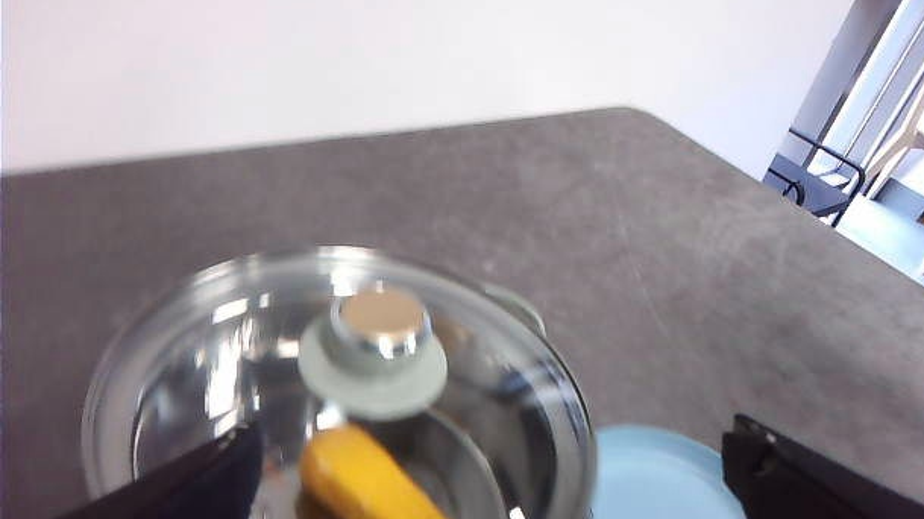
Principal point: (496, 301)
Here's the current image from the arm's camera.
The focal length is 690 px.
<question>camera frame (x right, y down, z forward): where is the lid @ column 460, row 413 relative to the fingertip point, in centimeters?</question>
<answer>(-2.4, 4.6, 31.3)</answer>
